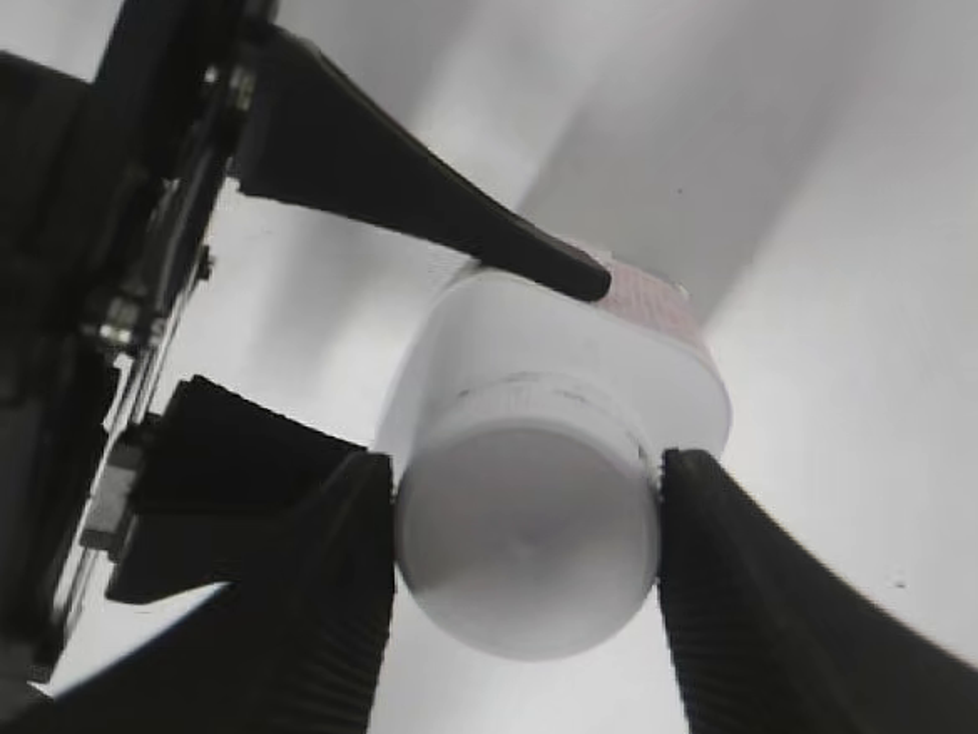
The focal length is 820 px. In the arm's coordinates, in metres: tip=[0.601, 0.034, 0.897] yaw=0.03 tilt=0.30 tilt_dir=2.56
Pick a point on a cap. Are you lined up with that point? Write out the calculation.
Cap: pixel (524, 537)
Where the gripper would land: (531, 513)
Offset right in the image ≈ 0.000 m
Offset up in the image ≈ -0.002 m
Image right, in the arm's axes = (cos(yaw), sin(yaw)) = (cos(0.03), sin(0.03)) = (1.000, 0.030)
Image up, in the arm's axes = (-sin(yaw), cos(yaw)) = (-0.030, 1.000)
Move = offset right × image right + offset up × image up = 0.000 × (1.000, 0.030) + (-0.002) × (-0.030, 1.000) = (0.000, -0.002) m
Goal = tip + move = (0.601, 0.034) + (0.000, -0.002) = (0.601, 0.032) m
Distance to move = √(0.000² + (-0.002)²) = 0.002 m
Lined up (within 0.02 m)? 0.002 < 0.02, so yes
